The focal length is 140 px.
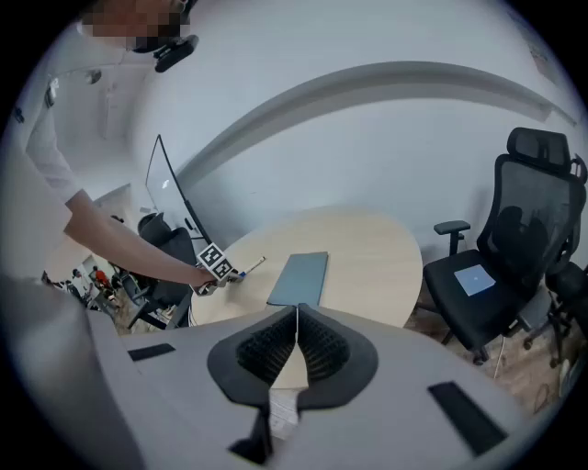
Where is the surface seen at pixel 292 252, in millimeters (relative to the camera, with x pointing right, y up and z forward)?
(-13, -79, 609)

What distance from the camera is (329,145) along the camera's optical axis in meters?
0.777

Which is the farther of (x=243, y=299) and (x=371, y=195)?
(x=371, y=195)

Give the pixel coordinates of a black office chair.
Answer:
[519,238]

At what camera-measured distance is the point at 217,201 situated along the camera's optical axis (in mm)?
1455

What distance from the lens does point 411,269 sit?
1.056ft

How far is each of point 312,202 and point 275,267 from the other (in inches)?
25.72

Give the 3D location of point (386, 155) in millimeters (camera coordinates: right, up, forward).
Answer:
(543, 478, 677)

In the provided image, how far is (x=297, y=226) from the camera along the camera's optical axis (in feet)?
2.837

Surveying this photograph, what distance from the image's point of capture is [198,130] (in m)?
0.867

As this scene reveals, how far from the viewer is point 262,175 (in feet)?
3.528

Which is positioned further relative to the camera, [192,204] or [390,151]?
[192,204]

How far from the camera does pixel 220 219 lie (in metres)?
1.612

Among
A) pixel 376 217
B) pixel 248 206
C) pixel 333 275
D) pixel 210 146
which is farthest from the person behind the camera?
pixel 248 206

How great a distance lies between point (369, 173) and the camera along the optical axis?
0.770 metres

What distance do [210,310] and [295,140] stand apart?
105.7 centimetres

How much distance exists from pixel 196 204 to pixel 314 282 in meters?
1.976

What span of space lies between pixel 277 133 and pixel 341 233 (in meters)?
0.821
